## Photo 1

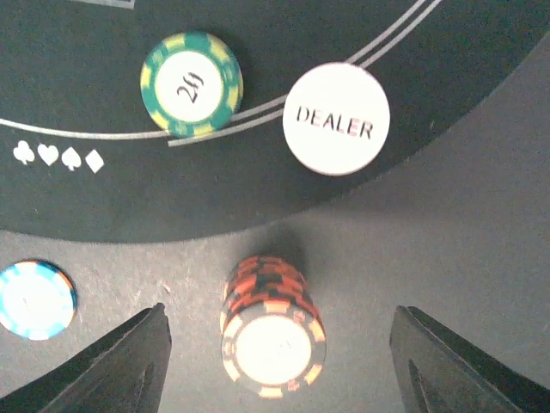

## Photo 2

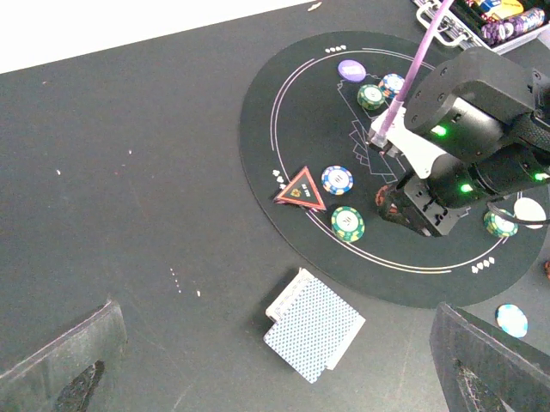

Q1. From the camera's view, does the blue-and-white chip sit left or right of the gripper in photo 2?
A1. Right

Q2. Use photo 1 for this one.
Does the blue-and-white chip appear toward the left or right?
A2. Left

